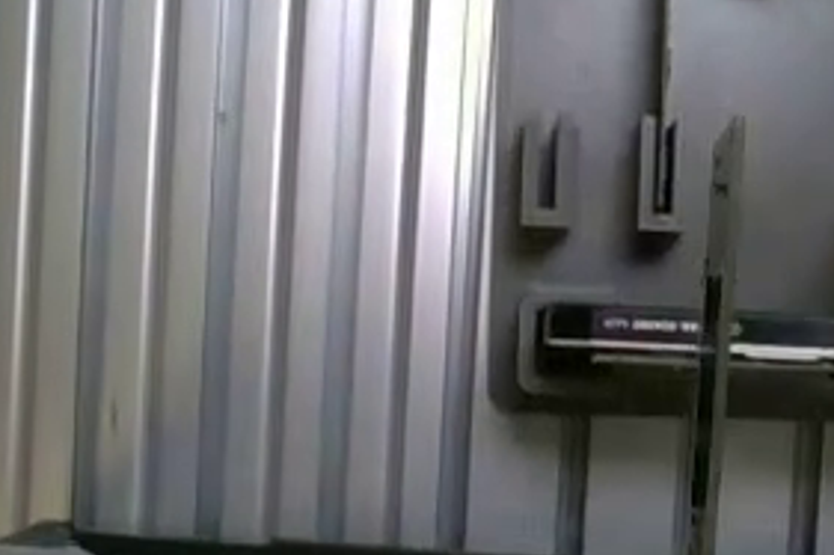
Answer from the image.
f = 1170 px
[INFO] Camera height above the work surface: 15 inches
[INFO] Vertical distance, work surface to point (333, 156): 0 inches
